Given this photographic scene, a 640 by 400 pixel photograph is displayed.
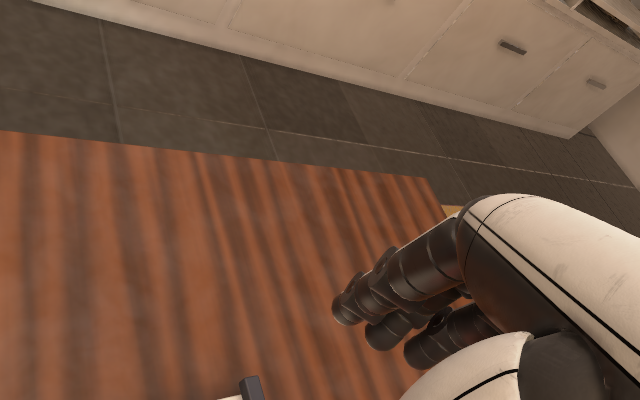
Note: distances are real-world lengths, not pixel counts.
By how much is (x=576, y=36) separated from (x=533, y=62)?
278 mm

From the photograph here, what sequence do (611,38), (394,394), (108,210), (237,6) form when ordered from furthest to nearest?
(611,38), (237,6), (394,394), (108,210)

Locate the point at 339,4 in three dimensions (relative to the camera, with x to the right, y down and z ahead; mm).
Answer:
(87, -869, 2224)

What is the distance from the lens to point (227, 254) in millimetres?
550

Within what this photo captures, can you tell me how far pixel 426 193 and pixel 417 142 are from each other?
192.3cm

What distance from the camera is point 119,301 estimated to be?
0.45m

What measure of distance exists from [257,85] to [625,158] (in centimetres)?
391.0

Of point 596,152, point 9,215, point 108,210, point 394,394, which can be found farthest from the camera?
point 596,152

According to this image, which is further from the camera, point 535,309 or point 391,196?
point 391,196

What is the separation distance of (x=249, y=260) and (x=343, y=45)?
206.1 cm

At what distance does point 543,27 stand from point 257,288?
2.88m

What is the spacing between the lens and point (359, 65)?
2599mm

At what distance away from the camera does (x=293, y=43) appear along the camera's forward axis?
232.2 cm

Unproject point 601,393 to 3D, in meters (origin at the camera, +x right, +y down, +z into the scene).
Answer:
(0.048, 0.033, 0.086)

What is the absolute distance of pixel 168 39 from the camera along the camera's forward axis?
2.06 m

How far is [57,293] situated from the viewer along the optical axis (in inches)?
16.79

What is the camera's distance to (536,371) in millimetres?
94

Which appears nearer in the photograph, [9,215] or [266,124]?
[9,215]

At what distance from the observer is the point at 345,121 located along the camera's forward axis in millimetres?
2443

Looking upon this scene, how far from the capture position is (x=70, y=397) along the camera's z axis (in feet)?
1.27

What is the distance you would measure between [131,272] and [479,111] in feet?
10.68

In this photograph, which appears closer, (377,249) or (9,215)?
(9,215)

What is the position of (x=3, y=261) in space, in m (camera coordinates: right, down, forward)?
(-0.265, 0.051, 0.418)
